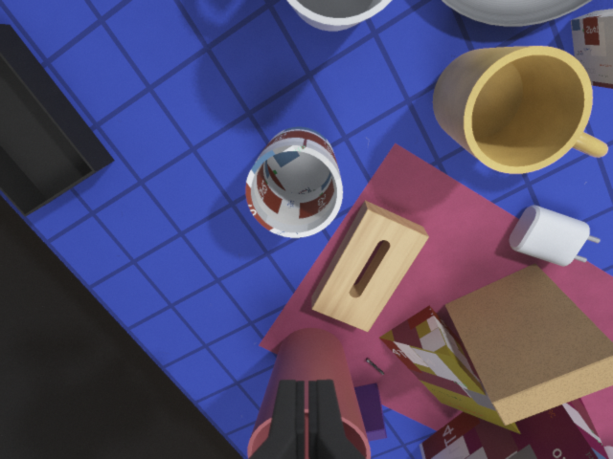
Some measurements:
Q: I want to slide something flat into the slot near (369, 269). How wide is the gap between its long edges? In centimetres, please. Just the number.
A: 1.1
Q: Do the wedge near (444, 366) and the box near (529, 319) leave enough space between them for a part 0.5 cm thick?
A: Yes
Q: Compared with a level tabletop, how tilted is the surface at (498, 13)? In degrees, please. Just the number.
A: 29
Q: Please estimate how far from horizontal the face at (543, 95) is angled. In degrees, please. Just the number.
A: 88
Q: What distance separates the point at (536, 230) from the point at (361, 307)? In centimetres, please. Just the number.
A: 15.4
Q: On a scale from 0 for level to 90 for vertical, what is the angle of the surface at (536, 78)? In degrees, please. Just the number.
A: 88
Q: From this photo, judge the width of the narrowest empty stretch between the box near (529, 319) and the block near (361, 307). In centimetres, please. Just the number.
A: 5.8
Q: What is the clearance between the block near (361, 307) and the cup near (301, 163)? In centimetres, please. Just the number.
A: 3.3
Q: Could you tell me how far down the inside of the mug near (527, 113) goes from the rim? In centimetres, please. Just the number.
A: 7.5
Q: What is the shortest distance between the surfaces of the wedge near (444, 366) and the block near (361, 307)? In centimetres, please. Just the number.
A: 2.6
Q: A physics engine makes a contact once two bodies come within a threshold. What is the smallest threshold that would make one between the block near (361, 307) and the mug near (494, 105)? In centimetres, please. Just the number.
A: 7.4
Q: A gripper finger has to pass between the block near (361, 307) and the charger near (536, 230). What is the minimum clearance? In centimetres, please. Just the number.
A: 7.2
